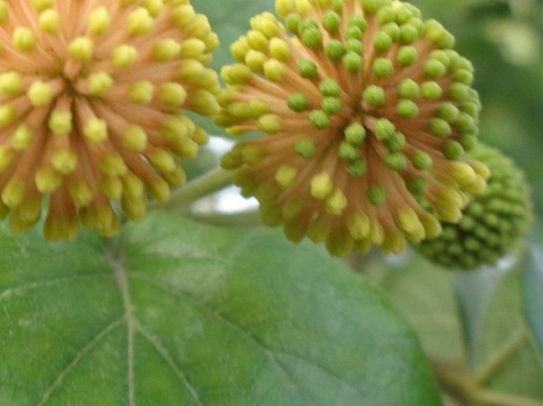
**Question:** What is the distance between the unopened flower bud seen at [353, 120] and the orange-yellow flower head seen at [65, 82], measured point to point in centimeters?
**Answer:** 2.1

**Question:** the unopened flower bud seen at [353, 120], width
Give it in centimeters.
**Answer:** 2.0

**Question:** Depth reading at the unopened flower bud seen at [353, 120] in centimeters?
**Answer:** 8.5

